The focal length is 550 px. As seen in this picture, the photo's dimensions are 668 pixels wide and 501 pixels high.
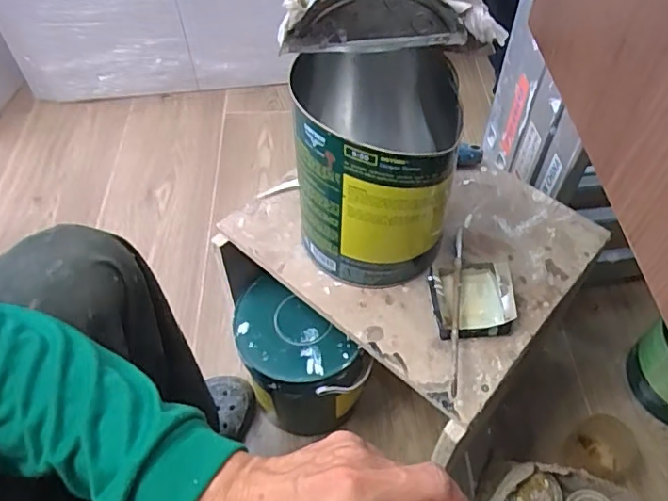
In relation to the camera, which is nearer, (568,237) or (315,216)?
(315,216)

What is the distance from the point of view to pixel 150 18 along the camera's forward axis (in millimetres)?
1066

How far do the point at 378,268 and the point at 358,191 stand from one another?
11.4 cm

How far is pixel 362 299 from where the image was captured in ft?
1.916

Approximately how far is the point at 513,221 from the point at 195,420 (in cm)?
43.7

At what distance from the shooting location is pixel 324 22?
0.413 meters

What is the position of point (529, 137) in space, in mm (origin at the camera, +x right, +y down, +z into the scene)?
(272, -158, 741)

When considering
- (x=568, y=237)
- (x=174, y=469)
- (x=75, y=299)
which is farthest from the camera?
(x=568, y=237)

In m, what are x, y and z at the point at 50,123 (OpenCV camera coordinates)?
(-0.567, -0.258, 1.159)

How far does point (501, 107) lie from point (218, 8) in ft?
1.958

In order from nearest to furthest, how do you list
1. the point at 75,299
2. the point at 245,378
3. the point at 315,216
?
the point at 75,299 < the point at 315,216 < the point at 245,378

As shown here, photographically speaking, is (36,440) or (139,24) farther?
(139,24)

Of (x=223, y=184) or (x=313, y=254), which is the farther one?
(x=223, y=184)

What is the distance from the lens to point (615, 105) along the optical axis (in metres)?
0.308

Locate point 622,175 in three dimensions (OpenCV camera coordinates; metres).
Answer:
(0.168, -0.044, 0.305)

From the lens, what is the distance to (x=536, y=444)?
81.0 cm

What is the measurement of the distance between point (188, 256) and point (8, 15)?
1.783 feet

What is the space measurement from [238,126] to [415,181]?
0.796m

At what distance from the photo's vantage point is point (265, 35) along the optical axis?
115.0cm

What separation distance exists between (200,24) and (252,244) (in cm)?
67.5

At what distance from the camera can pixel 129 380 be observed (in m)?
0.354

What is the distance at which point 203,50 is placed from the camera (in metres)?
1.159

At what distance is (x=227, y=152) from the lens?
1.129 m
